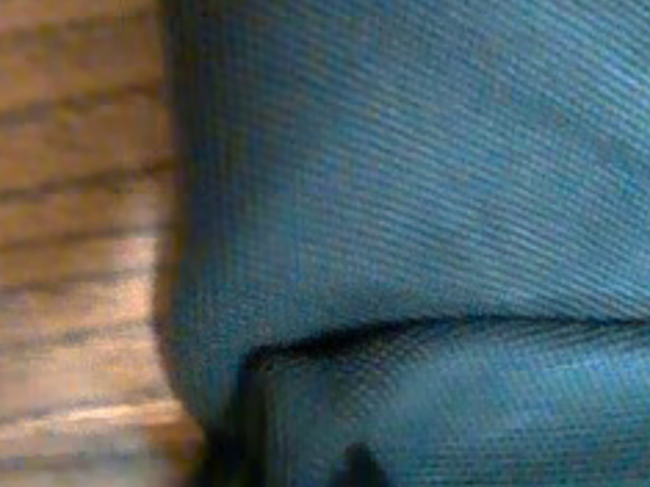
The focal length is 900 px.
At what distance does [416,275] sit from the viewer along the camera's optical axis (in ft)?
0.292

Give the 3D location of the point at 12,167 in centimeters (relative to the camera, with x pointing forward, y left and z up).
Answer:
(8.4, 3.0, 0.7)

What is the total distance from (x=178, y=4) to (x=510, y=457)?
0.192ft

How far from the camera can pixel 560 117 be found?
8.6 centimetres

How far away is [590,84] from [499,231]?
0.016 metres

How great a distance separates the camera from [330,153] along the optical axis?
0.083 meters

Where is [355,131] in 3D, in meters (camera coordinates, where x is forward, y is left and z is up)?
(0.083, -0.003, 0.010)

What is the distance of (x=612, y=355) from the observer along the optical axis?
0.096 m

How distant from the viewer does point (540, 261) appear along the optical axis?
9.1 cm

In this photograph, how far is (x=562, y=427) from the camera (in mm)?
99

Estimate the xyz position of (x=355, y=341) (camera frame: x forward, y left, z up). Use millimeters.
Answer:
(92, -3, -10)

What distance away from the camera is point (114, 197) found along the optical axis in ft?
0.287

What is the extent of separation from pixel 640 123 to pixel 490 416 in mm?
34

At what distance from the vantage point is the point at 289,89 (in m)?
0.081

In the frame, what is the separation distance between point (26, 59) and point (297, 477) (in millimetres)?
46

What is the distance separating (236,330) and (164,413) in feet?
0.049

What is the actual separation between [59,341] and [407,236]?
1.45 inches

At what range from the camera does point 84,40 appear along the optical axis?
8.1 centimetres
